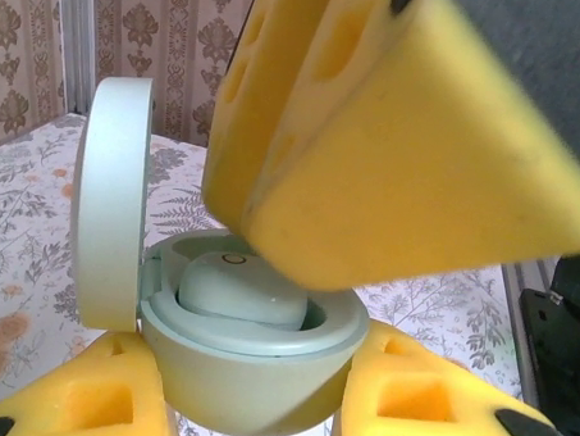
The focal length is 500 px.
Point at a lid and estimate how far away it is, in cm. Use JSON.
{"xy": [113, 153], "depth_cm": 8.2}
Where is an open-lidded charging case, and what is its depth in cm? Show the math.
Position in the image: (252, 349)
Edges: (76, 160), (324, 417)
Size in pixels = √((324 - 76)² + (417 - 160)²) = 357 px
Actual size ≈ 6.1 cm
Depth = focal length · actual size / size in pixels = 500 · 6.1 / 357 = 8.5 cm
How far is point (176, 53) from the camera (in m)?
0.834
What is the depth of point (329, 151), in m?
0.055
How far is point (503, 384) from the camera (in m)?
0.443
